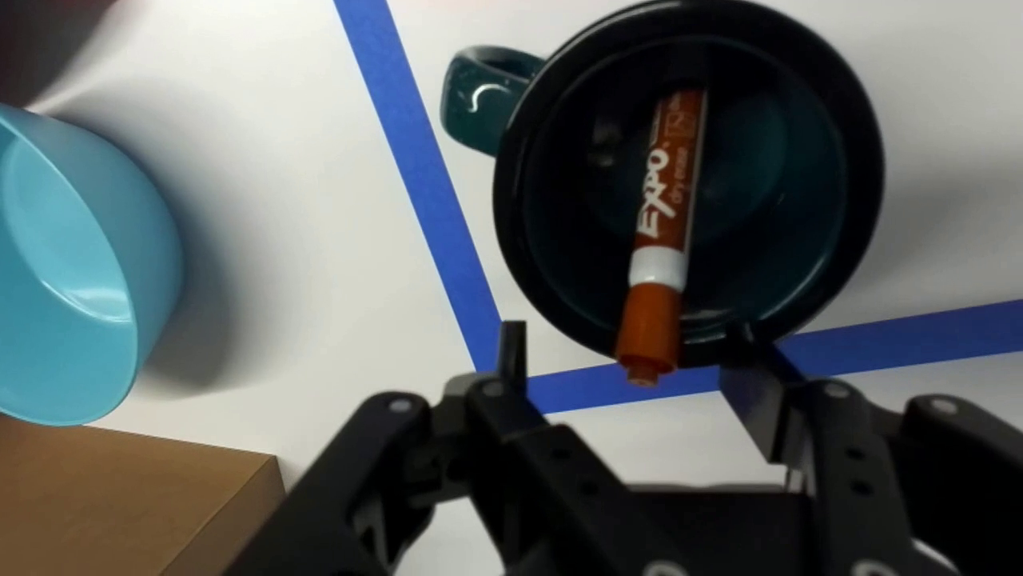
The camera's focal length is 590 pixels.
Query: Jaw opening for the marker? Use a full sentence.
Result: The width of the marker is 1.6cm.
Query: How far is the dark blue-green mug from me, looking through this camera? Use a full sentence.
Result: The camera is separated from the dark blue-green mug by 14.4cm.
Query: How far do you reckon the cardboard box at (119, 513) is from the dark blue-green mug at (864, 152)? Use a full sentence.
Result: The actual distance between the cardboard box and the dark blue-green mug is close to 40.1cm.
